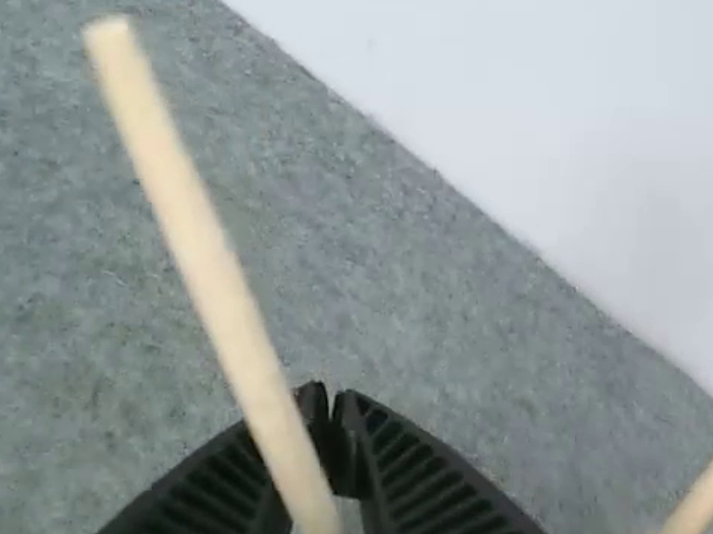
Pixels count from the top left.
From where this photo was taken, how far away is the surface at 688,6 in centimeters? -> 29 cm
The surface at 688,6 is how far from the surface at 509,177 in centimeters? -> 13 cm
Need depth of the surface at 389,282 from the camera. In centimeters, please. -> 35 cm
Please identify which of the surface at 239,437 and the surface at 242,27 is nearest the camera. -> The surface at 239,437
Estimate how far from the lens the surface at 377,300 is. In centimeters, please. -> 34 cm
